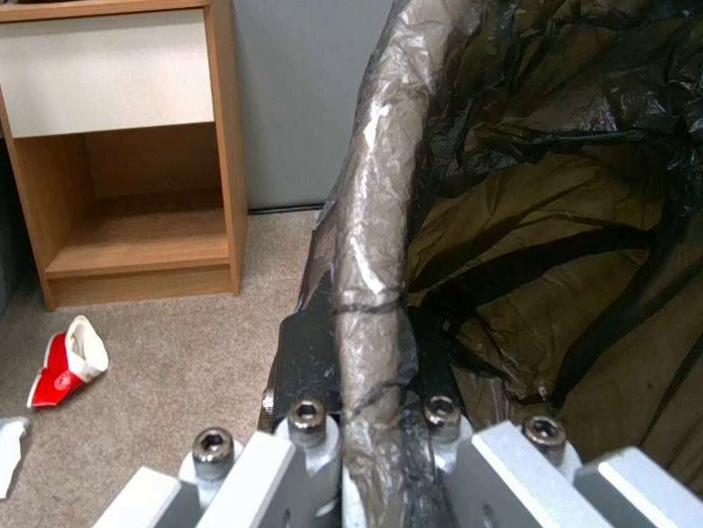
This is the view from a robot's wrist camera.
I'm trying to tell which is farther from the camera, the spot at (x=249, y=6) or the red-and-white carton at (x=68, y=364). the spot at (x=249, y=6)
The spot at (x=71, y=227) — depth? 102.6cm
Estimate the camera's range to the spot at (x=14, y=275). 93.3cm
